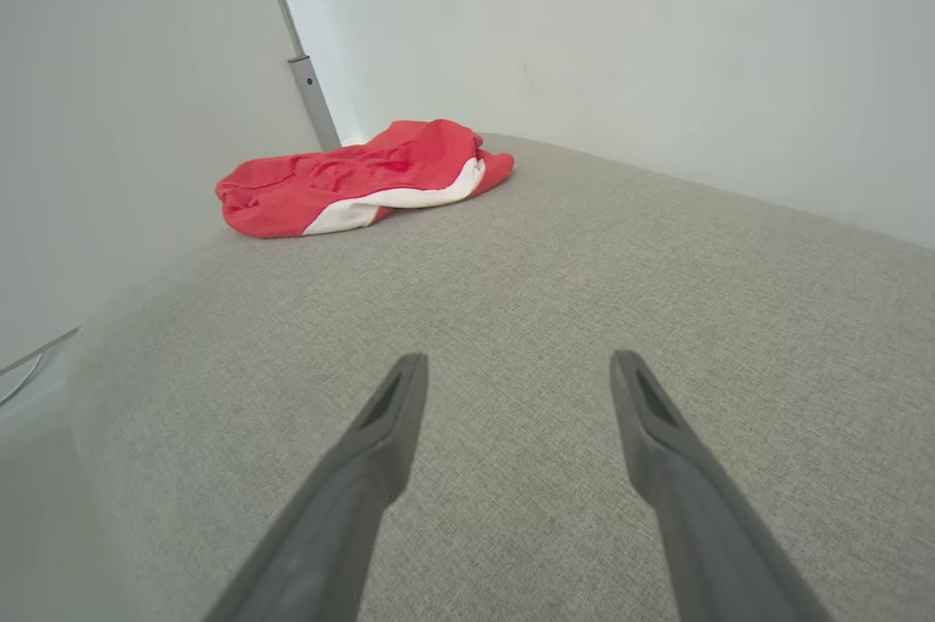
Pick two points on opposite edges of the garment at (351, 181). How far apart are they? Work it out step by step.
Physical span ~ 25.7 cm
Edges: (223, 216), (480, 147)
Span in the image = sqrt((480 - 223)**2 + (216 - 147)**2) = 266 px
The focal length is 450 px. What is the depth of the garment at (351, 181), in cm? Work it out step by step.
Distance = focal length * physical span / span in the image = 450 * 25.7 / 266 = 43.5 cm
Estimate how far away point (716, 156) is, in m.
0.54
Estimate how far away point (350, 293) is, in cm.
31.9
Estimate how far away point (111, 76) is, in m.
0.73
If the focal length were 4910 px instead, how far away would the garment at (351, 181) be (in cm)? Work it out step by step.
Distance = focal length * physical span / span in the image = 4910 * 25.7 / 266 = 474.4 cm
